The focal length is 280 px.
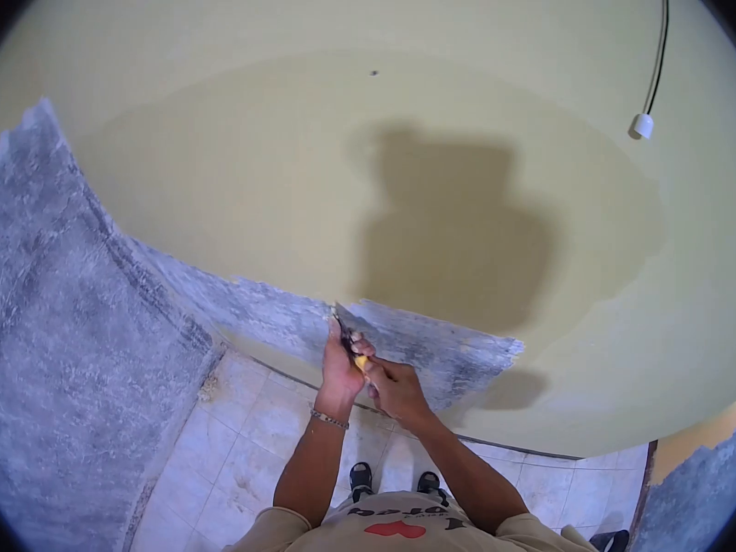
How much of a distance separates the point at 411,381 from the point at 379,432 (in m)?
1.203

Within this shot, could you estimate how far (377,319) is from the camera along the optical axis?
1.656 feet

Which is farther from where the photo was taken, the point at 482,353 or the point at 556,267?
the point at 482,353

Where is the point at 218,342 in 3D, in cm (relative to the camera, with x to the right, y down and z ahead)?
(-95.6, 42.8, 159.9)

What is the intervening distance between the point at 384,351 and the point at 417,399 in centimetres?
25.5

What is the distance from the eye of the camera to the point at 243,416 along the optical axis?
1486 millimetres

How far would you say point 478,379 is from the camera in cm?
55.9

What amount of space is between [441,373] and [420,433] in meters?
0.265

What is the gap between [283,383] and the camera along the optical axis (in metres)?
1.559

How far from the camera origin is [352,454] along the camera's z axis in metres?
1.322

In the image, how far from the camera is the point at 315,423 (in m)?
0.392

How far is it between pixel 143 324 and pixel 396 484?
5.003ft

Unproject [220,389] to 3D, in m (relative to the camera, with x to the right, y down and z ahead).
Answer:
(-0.992, 0.758, 1.604)

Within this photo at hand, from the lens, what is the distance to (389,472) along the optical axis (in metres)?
1.257

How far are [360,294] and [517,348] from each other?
10.93 inches

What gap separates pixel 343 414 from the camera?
402mm

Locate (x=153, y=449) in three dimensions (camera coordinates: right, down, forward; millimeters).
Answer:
(-1338, 1084, 1124)

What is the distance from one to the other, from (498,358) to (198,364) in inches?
67.51

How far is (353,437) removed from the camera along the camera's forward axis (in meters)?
1.356
